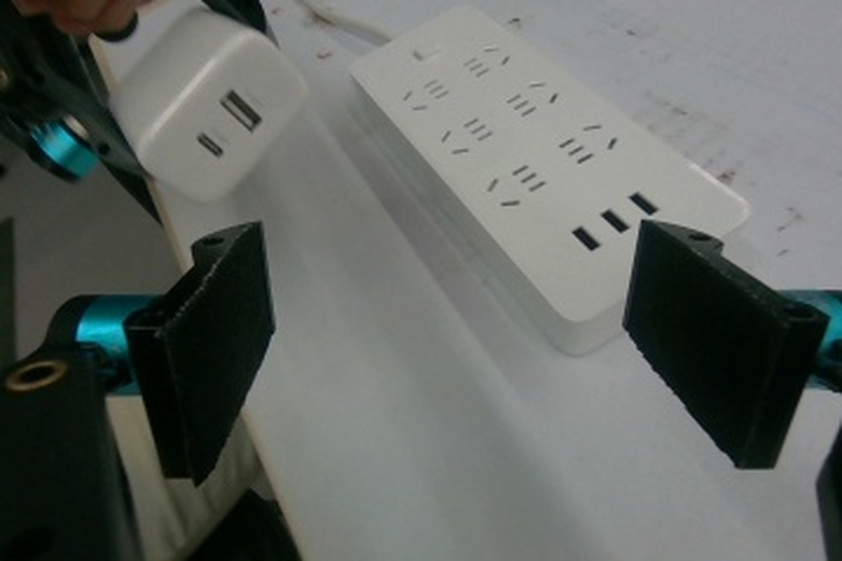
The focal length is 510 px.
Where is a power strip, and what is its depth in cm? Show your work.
Position in the image: (546, 153)
Edges: (452, 234), (596, 96)
Size in the image = √((596 − 452)² + (234 − 96)²) = 199 px
Real size ≈ 9.3 cm
Distance from the camera = focal length × real size / size in the image = 510 × 9.3 / 199 = 23.8 cm
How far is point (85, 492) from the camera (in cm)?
5.0
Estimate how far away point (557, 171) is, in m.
0.219
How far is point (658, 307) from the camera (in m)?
0.100
